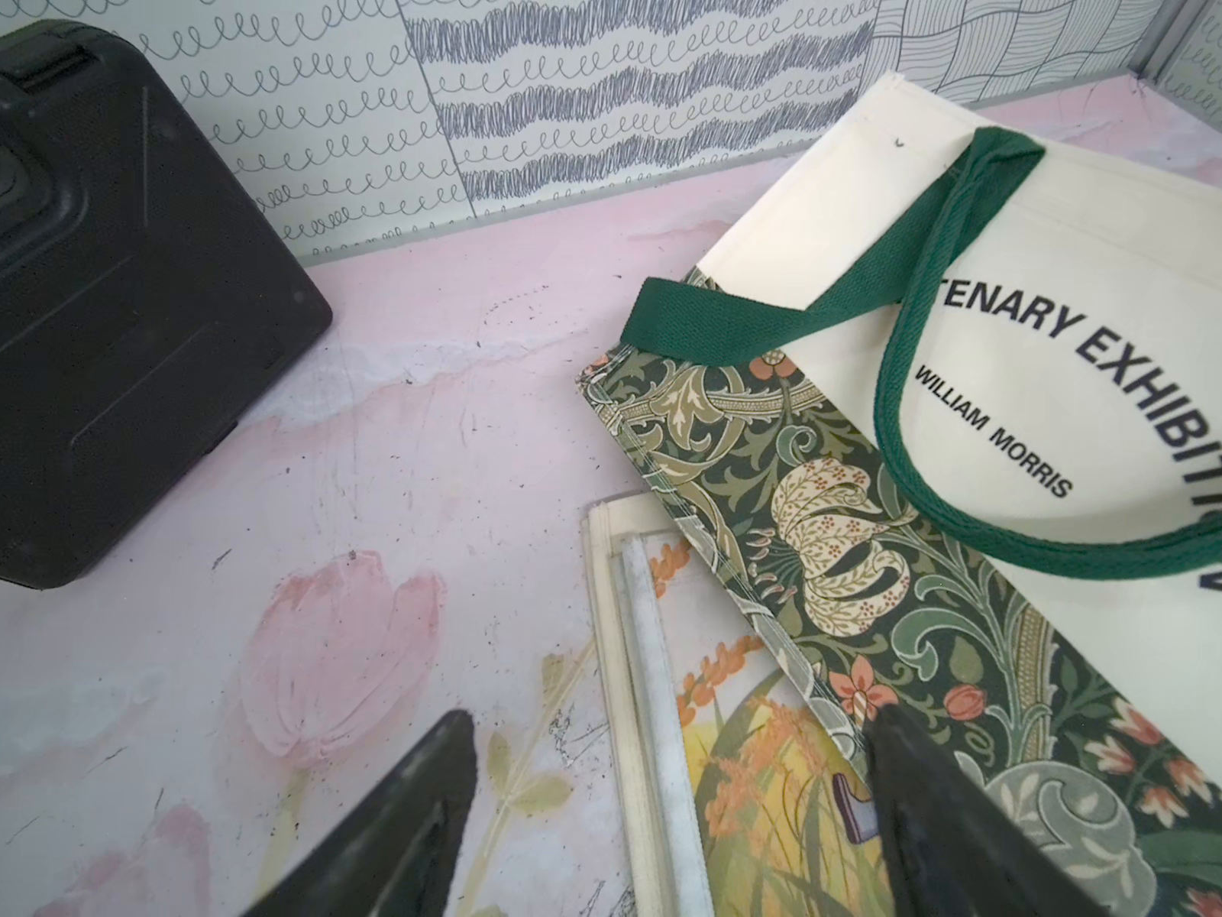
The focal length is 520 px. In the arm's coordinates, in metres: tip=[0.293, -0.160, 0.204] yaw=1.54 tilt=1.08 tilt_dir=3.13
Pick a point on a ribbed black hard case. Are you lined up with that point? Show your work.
Ribbed black hard case: pixel (92, 318)
Spot straight below the gripper: (685, 795)
Offset right in the picture ~ -0.311 m
Offset up in the picture ~ 0.198 m
Picture right, in the arm's axes = (cos(yaw), sin(yaw)) = (cos(1.54), sin(1.54)) = (0.031, 1.000)
Picture up, in the arm's axes = (-sin(yaw), cos(yaw)) = (-1.000, 0.031)
Move = offset right * picture right + offset up * picture up = -0.311 * (0.031, 1.000) + 0.198 * (-1.000, 0.031) = (-0.208, -0.305) m
Goal = tip + move = (0.293, -0.160) + (-0.208, -0.305) = (0.085, -0.465) m
Distance to move = sqrt((-0.208)**2 + (-0.305)**2) = 0.369 m
Lined up (within 0.02 m)? 0.369 >= 0.02, so no
